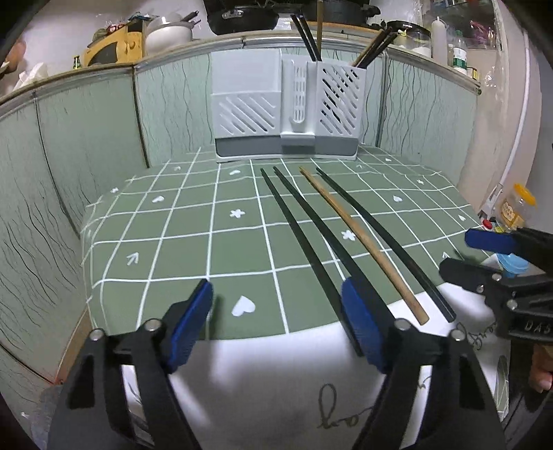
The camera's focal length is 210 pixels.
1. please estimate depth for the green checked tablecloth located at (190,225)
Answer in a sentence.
Along the camera's viewing axis, the green checked tablecloth located at (190,225) is 0.193 m out.
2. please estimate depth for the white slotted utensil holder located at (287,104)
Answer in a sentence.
Along the camera's viewing axis, the white slotted utensil holder located at (287,104) is 0.280 m out.
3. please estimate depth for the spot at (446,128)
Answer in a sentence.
Along the camera's viewing axis, the spot at (446,128) is 0.524 m out.
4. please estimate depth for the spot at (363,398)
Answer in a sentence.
Along the camera's viewing axis, the spot at (363,398) is 0.079 m out.
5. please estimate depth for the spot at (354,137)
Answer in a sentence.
Along the camera's viewing axis, the spot at (354,137) is 0.315 m out.
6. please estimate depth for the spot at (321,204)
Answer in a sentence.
Along the camera's viewing axis, the spot at (321,204) is 0.220 m out.
